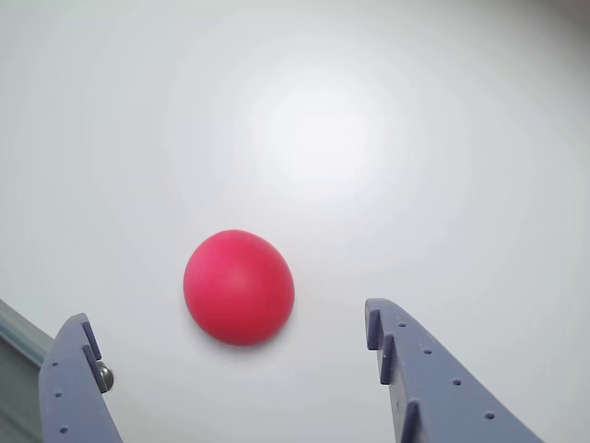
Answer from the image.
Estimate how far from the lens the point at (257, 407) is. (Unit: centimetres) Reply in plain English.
Relative to the camera, the point at (257, 407) sits at a depth of 31.0 centimetres.
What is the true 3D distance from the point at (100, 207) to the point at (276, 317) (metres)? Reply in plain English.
Taking depth into account, the point at (100, 207) and the point at (276, 317) are 0.150 metres apart.
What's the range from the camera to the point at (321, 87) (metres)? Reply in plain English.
The point at (321, 87) lies at roughly 0.336 metres from the camera.
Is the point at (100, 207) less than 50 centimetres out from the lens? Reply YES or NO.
YES
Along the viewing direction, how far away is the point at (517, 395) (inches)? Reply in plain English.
The distance between the lens and the point at (517, 395) is 12.4 inches.
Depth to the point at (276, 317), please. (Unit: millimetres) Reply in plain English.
The distance between the lens and the point at (276, 317) is 279 millimetres.
